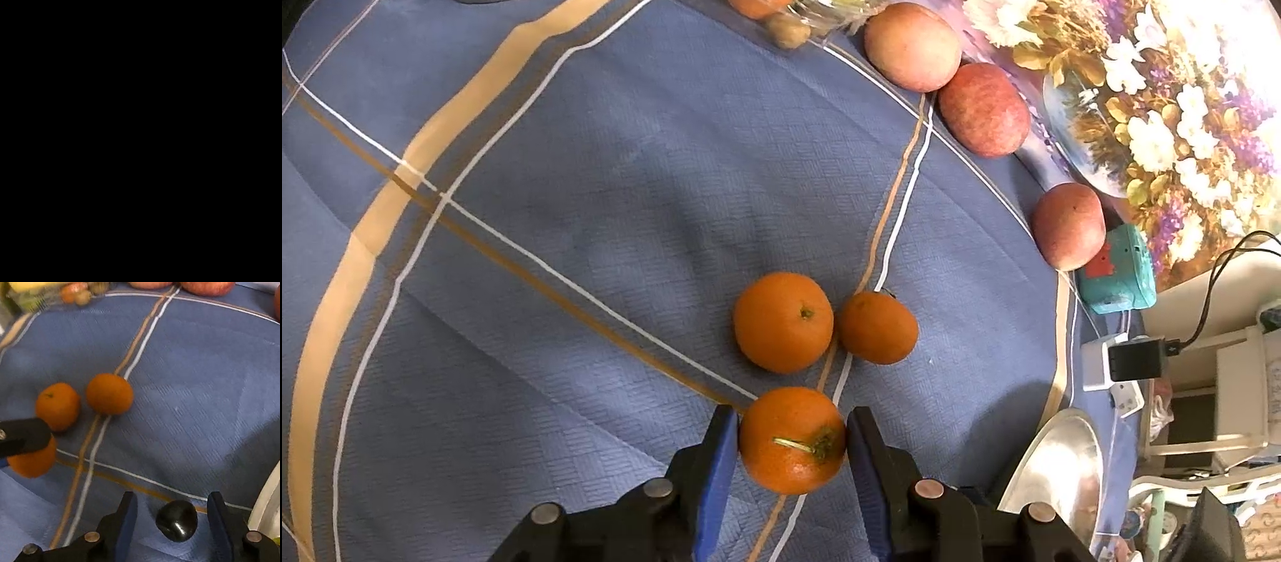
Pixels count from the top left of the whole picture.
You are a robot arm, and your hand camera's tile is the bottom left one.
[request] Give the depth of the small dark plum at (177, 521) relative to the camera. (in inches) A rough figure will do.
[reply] I'd estimate 5 in.
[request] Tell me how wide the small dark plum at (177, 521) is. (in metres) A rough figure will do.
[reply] 0.03 m, roughly.
